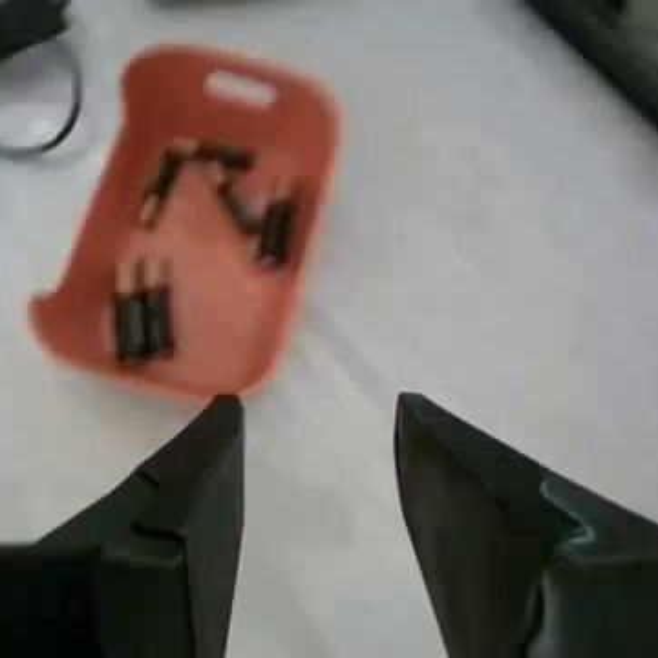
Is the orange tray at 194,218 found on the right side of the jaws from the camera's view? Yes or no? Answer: No.
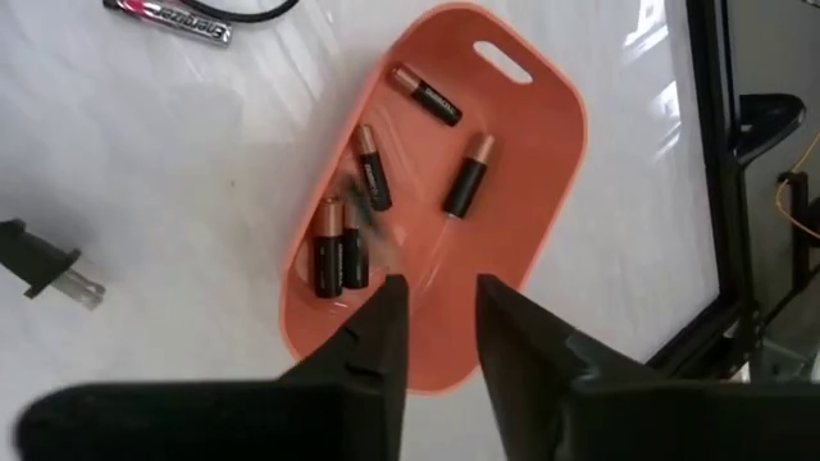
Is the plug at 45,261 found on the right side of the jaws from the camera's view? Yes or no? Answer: No.
